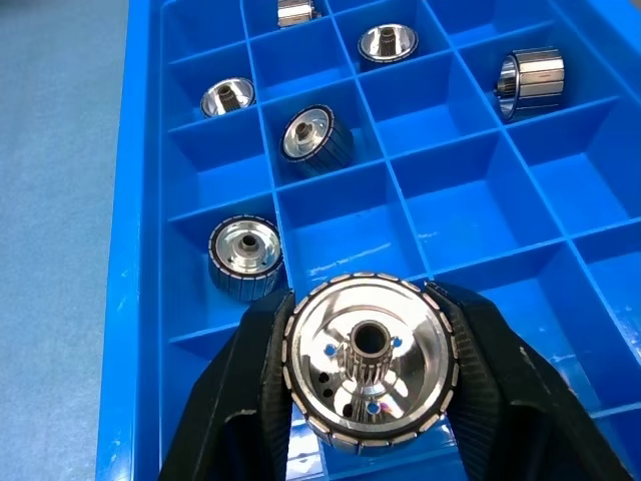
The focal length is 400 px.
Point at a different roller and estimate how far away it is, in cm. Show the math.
Position in the image: (371, 371)
Edges: (322, 285), (419, 434)
Span in pixels = √((419 - 322)² + (434 - 285)²) = 178 px
True span ≈ 3.7 cm
Depth = focal length · true span / span in pixels = 400 · 3.7 / 178 = 8.3 cm
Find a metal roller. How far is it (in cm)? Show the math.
Position in the image: (528, 89)
Edges: (493, 90), (564, 73)
Span in pixels = √((564 - 493)² + (90 - 73)²) = 73 px
True span ≈ 3.4 cm
Depth = focal length · true span / span in pixels = 400 · 3.4 / 73 = 18.6 cm
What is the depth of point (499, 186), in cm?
17.8
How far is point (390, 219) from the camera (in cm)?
19.2
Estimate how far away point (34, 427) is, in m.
0.181
